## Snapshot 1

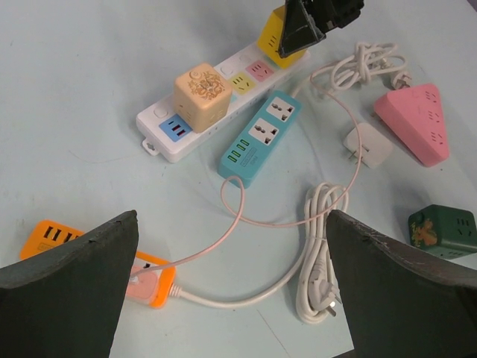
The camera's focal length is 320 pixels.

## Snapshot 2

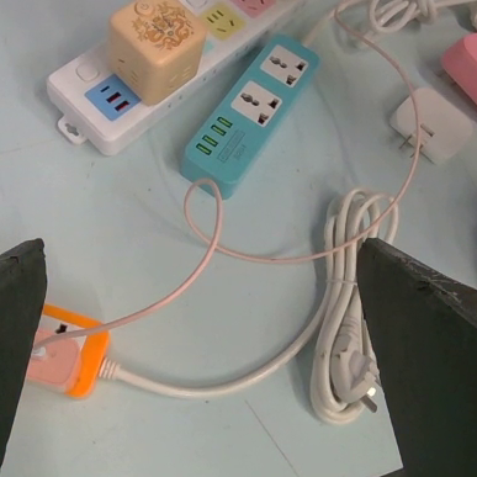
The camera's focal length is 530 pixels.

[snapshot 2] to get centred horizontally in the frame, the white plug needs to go left.
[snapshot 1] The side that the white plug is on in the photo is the right.
